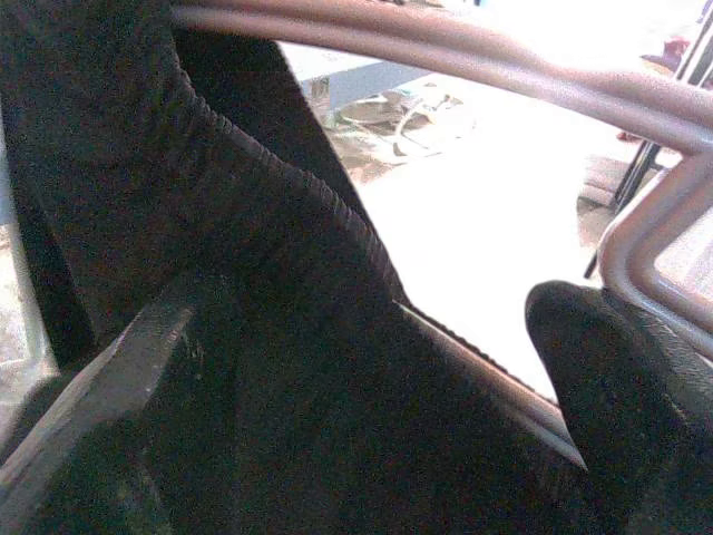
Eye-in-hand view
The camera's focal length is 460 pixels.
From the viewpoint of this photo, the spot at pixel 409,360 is 3.8 inches away.
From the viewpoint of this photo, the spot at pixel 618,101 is 2.6 inches away.
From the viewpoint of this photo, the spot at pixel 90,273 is 3.8 inches away.
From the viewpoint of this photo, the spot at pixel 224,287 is 3.2 inches away.
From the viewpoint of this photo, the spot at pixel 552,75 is 2.7 inches away.
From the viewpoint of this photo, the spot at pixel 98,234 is 3.6 inches away.
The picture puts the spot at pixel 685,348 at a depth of 2.5 inches.
